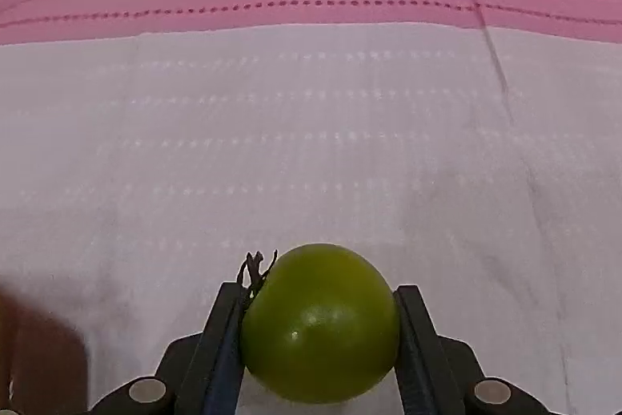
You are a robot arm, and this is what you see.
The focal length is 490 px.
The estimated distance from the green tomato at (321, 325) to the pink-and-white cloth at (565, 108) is 14.3 centimeters.
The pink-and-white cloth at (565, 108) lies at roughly 18.1 centimeters from the camera.
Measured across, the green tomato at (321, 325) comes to 3.4 centimeters.
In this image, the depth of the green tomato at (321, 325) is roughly 9.6 centimeters.
